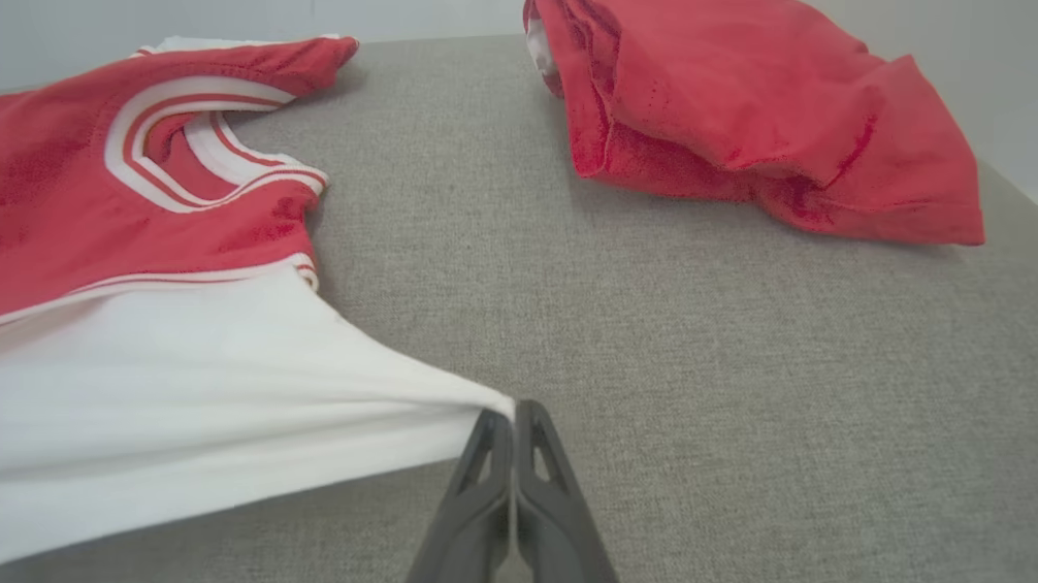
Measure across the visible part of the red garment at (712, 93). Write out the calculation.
True size ~ 15.5 cm
Edge pixels: (553, 56), (972, 155)
Size in pixels = sqrt((972 - 553)**2 + (155 - 56)**2) = 431 px
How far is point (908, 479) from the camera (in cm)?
14.1
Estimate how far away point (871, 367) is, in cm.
16.2
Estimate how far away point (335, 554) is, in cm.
12.2
